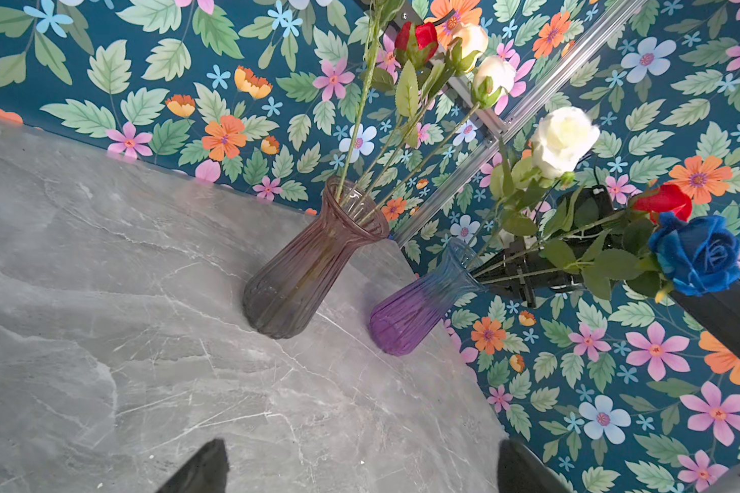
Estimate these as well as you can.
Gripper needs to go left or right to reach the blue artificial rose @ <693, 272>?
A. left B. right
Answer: B
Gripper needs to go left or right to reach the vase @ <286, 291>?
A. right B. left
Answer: B
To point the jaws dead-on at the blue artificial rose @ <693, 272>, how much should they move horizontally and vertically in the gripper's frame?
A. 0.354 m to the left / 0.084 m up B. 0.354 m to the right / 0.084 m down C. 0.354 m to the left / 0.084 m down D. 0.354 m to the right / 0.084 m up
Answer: B
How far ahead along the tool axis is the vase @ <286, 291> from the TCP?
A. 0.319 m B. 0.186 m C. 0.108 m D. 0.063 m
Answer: A
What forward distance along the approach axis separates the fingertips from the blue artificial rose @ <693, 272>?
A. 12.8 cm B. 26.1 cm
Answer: B
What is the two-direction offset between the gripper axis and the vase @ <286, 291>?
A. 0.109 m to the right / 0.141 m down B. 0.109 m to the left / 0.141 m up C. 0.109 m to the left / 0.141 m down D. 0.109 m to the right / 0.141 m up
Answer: C
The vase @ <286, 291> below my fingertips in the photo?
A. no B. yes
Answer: A
